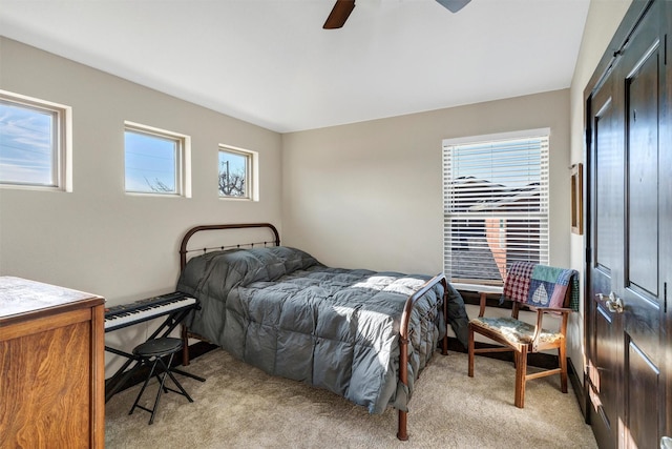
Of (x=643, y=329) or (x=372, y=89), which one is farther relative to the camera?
(x=372, y=89)

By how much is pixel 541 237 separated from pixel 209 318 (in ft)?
10.2

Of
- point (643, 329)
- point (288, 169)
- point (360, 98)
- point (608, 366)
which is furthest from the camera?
point (288, 169)

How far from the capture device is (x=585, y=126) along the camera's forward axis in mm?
2039

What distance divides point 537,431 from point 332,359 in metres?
1.36

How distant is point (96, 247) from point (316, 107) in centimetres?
236

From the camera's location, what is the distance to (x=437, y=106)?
10.8 feet

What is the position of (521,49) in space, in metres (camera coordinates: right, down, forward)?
(1.29, -1.21, 2.24)

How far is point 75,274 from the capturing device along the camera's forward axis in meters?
2.34

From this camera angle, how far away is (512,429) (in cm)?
205

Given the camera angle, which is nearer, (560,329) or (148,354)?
(148,354)

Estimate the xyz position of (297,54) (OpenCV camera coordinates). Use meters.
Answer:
(-0.27, -1.22, 2.30)

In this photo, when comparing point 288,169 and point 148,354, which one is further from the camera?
point 288,169

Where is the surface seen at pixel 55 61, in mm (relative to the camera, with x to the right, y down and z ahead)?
(-1962, -1137, 2244)

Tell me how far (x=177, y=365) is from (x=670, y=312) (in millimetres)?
3364

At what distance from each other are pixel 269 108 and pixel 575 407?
12.0 feet

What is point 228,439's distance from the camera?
6.54ft

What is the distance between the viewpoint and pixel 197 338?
2959mm

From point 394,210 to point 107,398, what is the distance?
2.98 metres

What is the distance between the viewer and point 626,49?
1.27 metres

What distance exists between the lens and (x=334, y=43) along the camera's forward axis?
2160 mm

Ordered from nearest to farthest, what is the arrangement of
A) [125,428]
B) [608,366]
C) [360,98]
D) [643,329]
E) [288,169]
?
[643,329]
[608,366]
[125,428]
[360,98]
[288,169]

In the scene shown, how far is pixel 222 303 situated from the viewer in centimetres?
280
